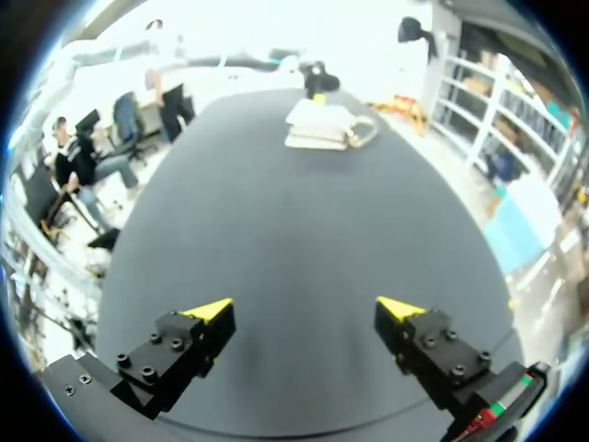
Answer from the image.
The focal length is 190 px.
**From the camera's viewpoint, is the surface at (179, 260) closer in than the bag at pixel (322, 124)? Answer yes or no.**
Yes

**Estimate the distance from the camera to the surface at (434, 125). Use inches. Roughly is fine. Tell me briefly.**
101 inches from the camera.

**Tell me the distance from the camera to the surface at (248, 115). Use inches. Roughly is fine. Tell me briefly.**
21 inches, roughly.

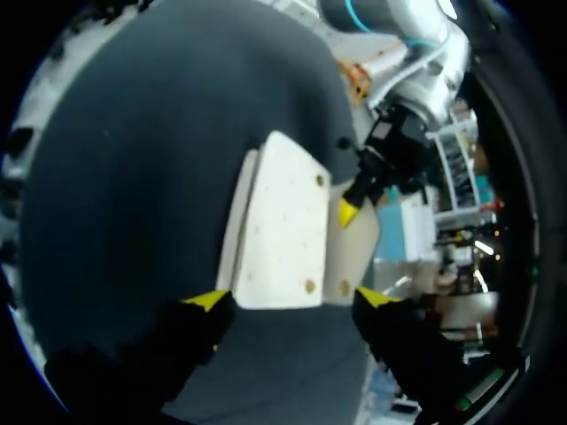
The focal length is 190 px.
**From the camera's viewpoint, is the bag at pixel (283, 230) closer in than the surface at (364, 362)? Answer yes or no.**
Yes

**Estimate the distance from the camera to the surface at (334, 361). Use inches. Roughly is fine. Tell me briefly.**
12 inches from the camera.

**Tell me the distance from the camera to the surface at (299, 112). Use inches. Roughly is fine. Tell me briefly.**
13 inches, roughly.

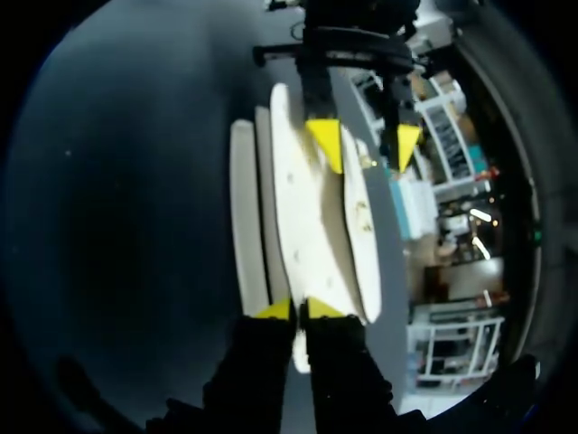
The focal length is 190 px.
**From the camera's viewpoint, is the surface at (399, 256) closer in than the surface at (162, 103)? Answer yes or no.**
No

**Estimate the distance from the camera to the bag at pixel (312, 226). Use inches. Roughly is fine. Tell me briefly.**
5 inches from the camera.

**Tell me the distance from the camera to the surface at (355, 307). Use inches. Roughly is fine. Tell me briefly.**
6 inches, roughly.

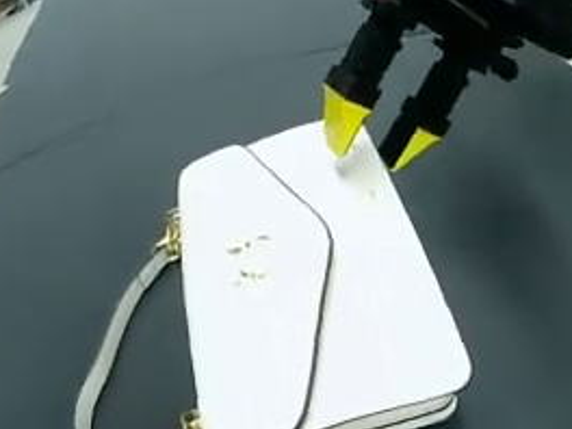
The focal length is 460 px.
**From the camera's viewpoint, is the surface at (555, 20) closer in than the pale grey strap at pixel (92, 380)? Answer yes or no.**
Yes

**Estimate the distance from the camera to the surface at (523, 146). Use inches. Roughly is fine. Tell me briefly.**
14 inches from the camera.

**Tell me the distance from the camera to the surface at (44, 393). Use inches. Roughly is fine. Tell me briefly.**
11 inches, roughly.

